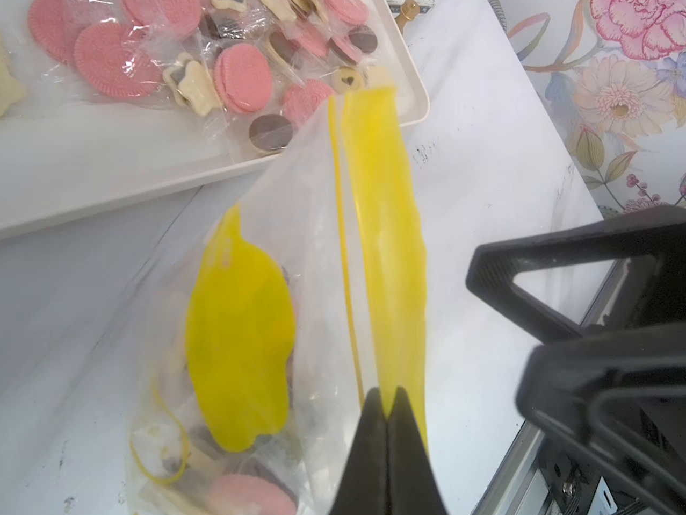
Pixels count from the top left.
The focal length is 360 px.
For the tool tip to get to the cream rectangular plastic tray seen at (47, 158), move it 0.186 meters to the left, 0.021 meters up and 0.124 meters forward.
